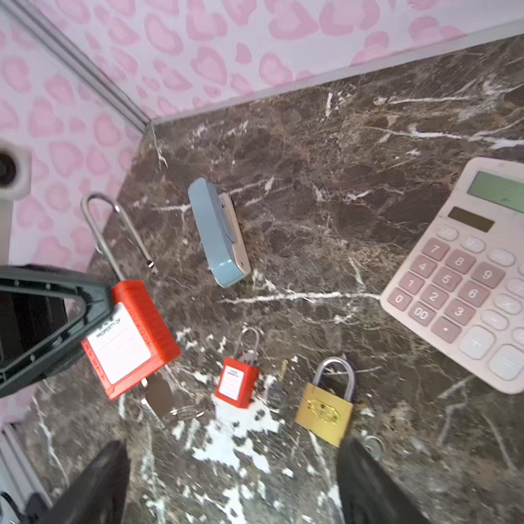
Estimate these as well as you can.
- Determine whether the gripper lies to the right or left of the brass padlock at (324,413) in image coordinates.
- Left
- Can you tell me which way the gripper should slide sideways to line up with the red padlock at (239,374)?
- Right
